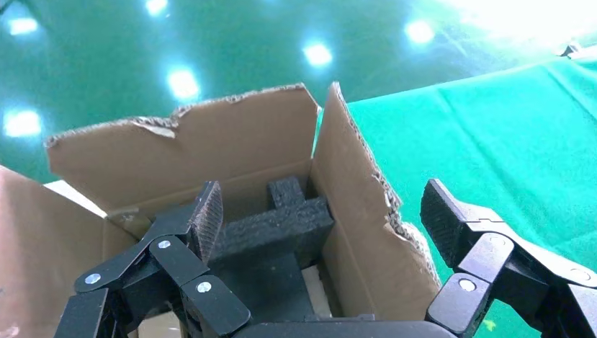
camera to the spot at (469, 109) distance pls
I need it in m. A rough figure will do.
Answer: Estimated at 0.54 meters.
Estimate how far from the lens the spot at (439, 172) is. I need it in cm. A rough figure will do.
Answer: I'd estimate 48 centimeters.
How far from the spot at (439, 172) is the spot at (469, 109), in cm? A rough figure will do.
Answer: The distance is about 14 centimeters.
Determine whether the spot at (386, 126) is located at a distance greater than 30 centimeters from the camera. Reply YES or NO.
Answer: YES
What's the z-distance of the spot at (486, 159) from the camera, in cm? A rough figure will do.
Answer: Estimated at 50 centimeters.
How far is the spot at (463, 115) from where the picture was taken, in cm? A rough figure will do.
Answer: Its depth is about 53 centimeters.
